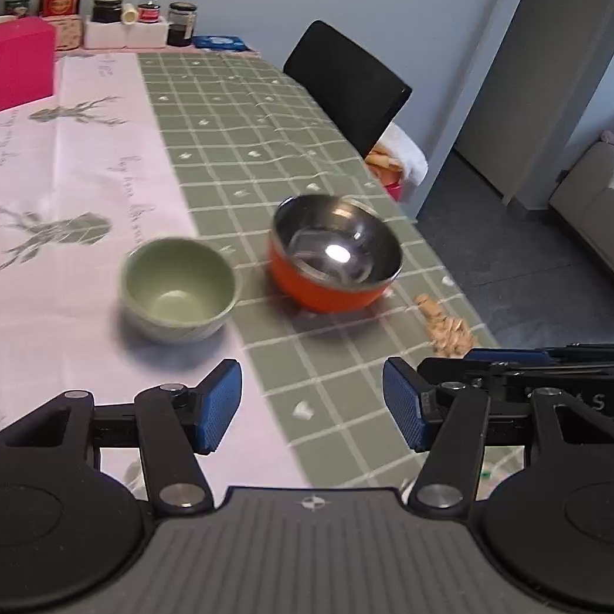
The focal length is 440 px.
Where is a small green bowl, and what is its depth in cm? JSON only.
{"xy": [179, 289], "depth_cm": 37.4}
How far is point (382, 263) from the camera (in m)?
0.417
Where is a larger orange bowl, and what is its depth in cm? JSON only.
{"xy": [334, 254], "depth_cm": 43.1}
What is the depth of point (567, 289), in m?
2.017
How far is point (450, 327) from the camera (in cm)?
45.6
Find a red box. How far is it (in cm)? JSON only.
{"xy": [16, 63], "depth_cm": 49.6}
